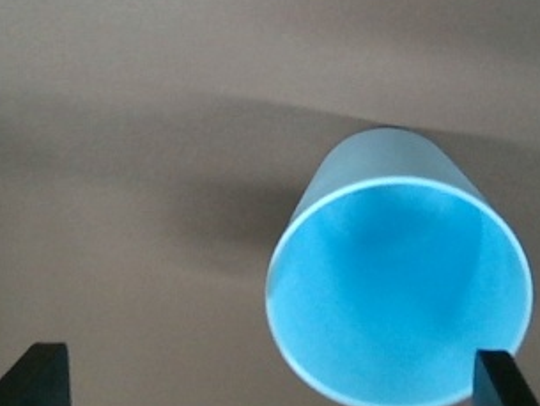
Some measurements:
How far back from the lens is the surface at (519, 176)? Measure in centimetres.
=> approximately 26.6 centimetres
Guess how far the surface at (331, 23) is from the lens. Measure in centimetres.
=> approximately 25.1 centimetres
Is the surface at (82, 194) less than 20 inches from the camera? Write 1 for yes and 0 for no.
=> 1
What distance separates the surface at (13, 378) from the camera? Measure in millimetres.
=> approximately 140 millimetres
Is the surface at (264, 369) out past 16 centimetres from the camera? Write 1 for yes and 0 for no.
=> 1
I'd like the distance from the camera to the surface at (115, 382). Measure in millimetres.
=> approximately 325 millimetres
